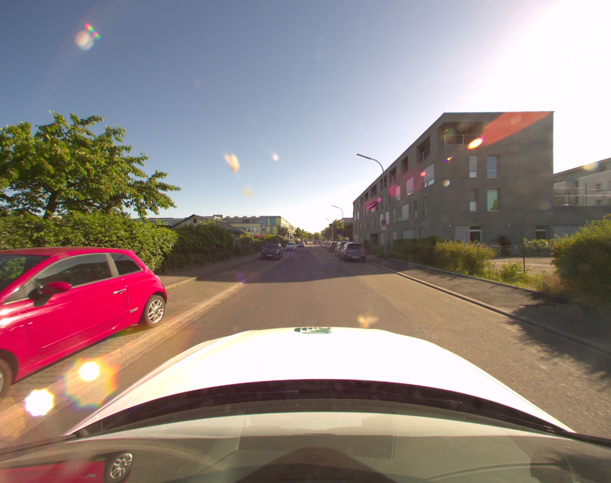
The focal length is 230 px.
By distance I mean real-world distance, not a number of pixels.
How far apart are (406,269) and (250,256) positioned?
1366cm

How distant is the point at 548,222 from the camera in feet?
80.3

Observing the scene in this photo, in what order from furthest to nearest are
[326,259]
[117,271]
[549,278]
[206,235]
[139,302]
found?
1. [326,259]
2. [206,235]
3. [549,278]
4. [139,302]
5. [117,271]

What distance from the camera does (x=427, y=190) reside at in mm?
28764

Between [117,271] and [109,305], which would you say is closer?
[109,305]

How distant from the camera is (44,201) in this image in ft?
29.2

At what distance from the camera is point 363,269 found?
12.8m

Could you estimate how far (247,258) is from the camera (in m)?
18.2

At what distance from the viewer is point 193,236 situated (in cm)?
1246

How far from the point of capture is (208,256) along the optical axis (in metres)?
14.4

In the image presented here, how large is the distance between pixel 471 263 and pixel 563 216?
2410 centimetres

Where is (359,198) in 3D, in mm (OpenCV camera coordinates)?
(15328, -12572, 70376)

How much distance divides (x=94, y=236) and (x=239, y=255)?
14165mm

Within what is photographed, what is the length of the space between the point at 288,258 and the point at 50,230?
1713cm

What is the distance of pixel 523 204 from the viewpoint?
2448 cm

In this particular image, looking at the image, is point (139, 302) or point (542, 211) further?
point (542, 211)

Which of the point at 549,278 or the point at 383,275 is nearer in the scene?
the point at 549,278

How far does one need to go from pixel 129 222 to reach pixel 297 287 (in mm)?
6363

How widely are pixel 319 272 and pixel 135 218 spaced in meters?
7.88

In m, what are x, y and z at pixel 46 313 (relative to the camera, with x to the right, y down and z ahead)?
(-2.87, 0.79, 2.49)

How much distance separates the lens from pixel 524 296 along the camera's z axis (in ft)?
20.2

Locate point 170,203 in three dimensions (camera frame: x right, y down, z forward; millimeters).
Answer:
(-6359, -1633, 10400)

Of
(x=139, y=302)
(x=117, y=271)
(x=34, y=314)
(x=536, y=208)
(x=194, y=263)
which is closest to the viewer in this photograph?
(x=34, y=314)
